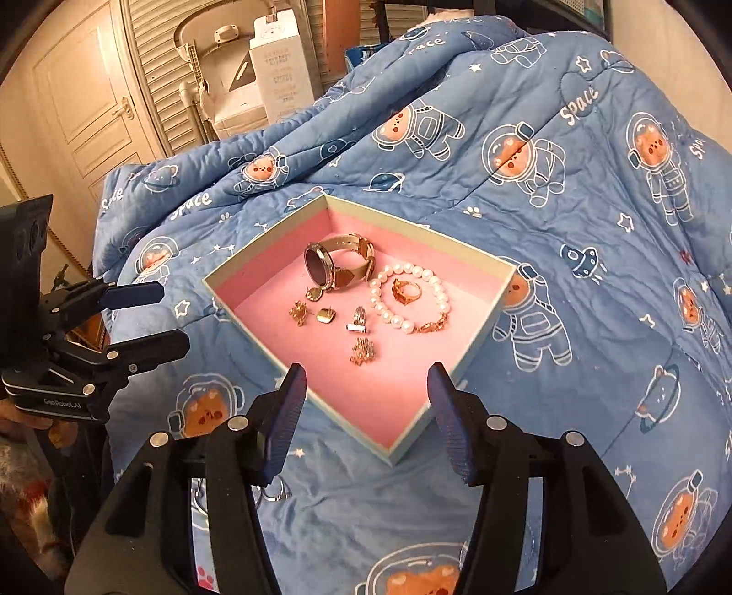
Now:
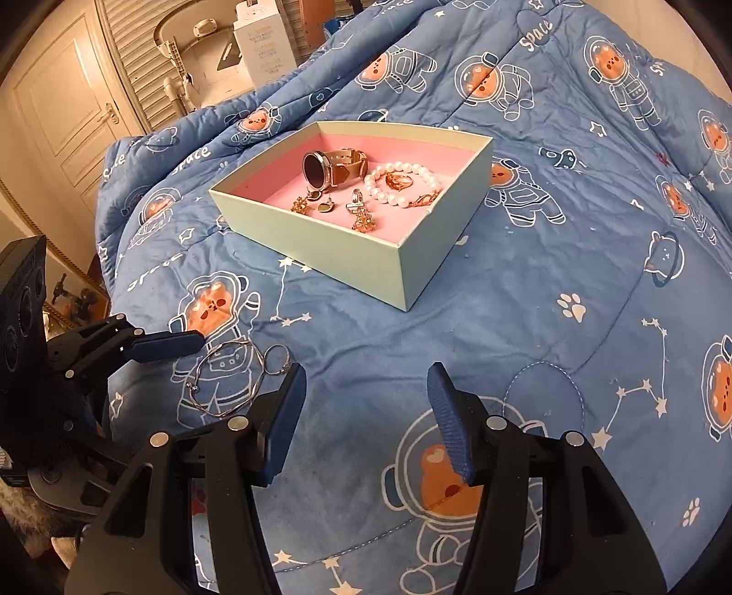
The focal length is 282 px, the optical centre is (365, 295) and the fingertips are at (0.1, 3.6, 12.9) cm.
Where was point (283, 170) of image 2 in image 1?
[284, 253]
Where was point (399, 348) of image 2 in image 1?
[381, 498]
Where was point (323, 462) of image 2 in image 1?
[310, 573]
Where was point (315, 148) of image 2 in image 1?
[319, 234]
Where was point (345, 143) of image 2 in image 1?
[353, 227]
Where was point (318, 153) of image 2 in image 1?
[320, 249]
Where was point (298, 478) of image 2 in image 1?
[290, 581]
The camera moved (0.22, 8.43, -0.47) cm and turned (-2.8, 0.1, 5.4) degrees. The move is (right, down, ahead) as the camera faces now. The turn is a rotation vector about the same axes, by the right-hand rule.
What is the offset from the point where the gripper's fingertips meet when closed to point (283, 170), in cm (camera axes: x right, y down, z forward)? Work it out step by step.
Match in image 1: (284, 253)
Lens distortion: too large to triangulate
Depth by eye ≈ 26.9 cm
Right of the camera ≈ -8.6 cm
Down from the camera ≈ -13.1 cm
From the fingertips = (right, down, depth) - fingertips = (-8.6, -13.1, 26.9) - (0.1, 3.6, 12.9) = (-8.7, -16.7, 14.0) cm
Between the fingers? no
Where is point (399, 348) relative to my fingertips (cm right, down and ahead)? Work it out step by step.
Match in image 1: (381, 498)
Lens distortion: too large to triangulate
Depth by eye ≈ 14.5 cm
Right of the camera = (x - centre x) * depth / focal length = (399 - 365) * 14.5 / 282 = 1.7 cm
Down from the camera = (y - centre y) * depth / focal length = (348 - 295) * 14.5 / 282 = 2.7 cm
From the fingertips = (right, down, depth) - fingertips = (1.7, 2.7, 14.5) - (0.1, 3.6, 12.9) = (1.6, -0.9, 1.6) cm
Between the fingers? no
